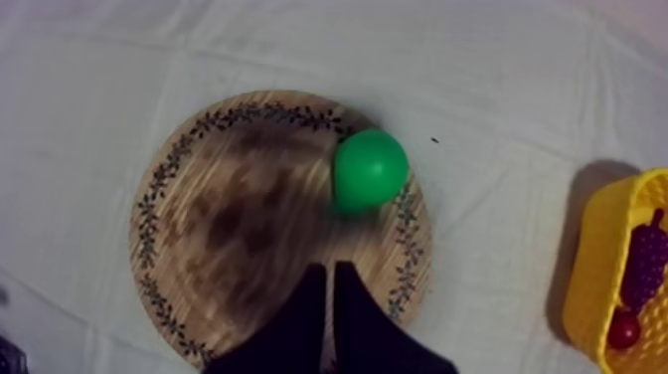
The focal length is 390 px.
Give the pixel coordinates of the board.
column 229, row 229
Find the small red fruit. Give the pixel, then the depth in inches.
column 624, row 329, 13.5 in
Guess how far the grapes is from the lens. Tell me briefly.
In camera coordinates, the grapes has a depth of 13.5 in.
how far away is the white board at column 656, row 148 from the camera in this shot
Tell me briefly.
I can't find the white board in this picture.
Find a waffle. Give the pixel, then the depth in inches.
There isn't a waffle in this view.
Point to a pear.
column 369, row 169
